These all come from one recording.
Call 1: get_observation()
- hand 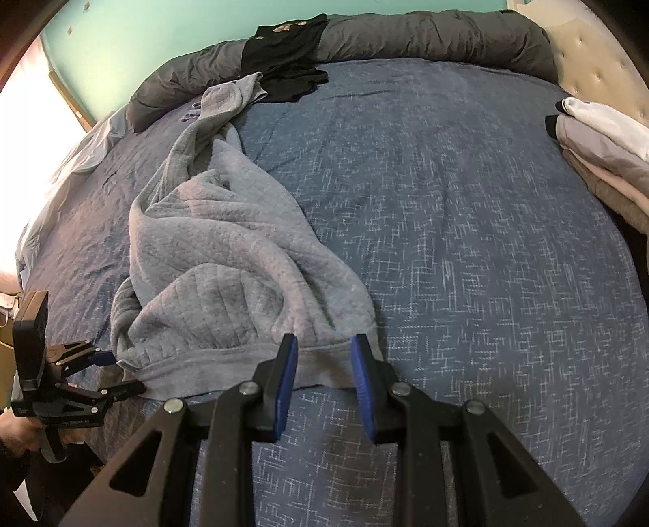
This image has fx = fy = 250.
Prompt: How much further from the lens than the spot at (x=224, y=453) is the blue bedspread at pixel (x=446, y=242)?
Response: 16.1 centimeters

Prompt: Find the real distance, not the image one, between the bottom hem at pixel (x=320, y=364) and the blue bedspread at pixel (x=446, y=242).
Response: 15.5 centimeters

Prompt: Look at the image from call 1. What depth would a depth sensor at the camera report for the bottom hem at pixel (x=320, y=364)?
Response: 15.5 centimeters

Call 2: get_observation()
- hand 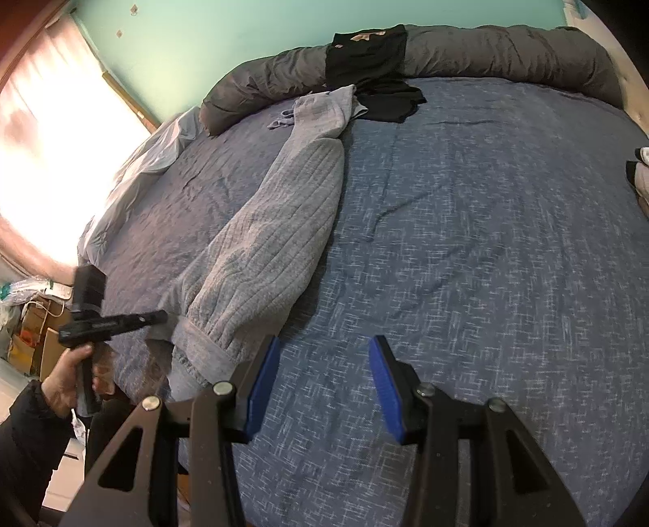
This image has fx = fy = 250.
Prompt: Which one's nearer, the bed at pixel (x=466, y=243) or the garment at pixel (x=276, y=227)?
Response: the bed

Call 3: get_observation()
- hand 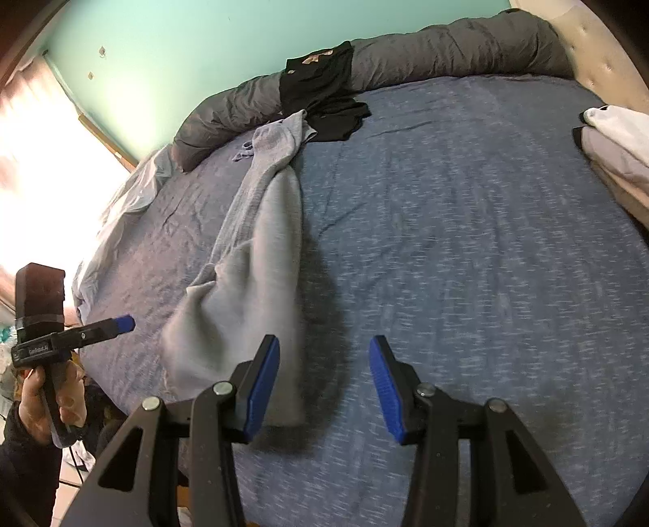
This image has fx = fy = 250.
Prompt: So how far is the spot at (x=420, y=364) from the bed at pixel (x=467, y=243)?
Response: 15.9 centimeters

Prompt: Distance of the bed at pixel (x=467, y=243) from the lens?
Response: 27.2 centimeters

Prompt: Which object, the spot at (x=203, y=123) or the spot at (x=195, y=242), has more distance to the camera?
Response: the spot at (x=203, y=123)

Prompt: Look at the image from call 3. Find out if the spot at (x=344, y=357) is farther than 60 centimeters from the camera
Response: no

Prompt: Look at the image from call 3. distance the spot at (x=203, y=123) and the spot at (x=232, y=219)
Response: 70.7 centimeters

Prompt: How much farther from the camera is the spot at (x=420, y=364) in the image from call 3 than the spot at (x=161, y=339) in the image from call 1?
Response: 4.2 centimeters

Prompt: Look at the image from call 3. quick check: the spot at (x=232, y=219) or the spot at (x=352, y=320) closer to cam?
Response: the spot at (x=352, y=320)

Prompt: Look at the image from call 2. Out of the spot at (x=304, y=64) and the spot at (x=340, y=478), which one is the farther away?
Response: the spot at (x=304, y=64)

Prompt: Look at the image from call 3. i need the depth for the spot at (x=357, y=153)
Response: 47.4 centimeters

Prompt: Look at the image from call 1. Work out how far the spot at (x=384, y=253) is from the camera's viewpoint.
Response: 21.9 centimeters

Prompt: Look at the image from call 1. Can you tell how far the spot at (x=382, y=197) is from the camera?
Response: 25.4 centimeters

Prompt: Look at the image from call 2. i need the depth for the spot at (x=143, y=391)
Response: 32.6 centimeters

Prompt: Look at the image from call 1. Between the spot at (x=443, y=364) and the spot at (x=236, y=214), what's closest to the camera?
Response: the spot at (x=443, y=364)

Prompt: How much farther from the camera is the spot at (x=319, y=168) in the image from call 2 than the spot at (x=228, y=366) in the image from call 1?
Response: 19.3 centimeters

